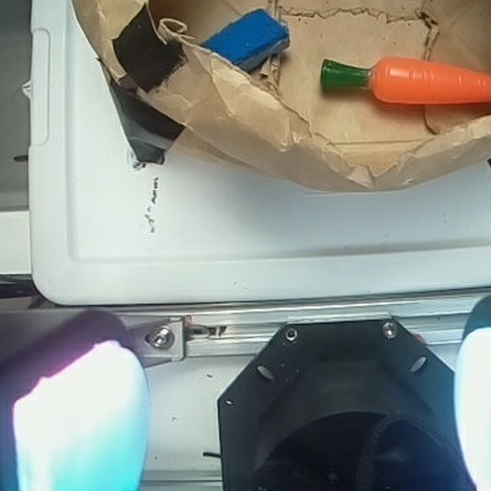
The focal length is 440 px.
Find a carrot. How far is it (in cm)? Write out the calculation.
Pixel: (399, 80)
Edge pixels: (424, 60), (424, 103)
Size in pixels = 103 - 60 = 43 px
True size: about 2.6 cm
Depth = focal length * true size / size in pixels = 440 * 2.6 / 43 = 26.6 cm
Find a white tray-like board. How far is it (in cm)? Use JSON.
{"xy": [185, 229], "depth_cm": 28.8}
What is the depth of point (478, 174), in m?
0.284
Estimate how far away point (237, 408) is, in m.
0.255
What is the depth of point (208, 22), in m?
0.294
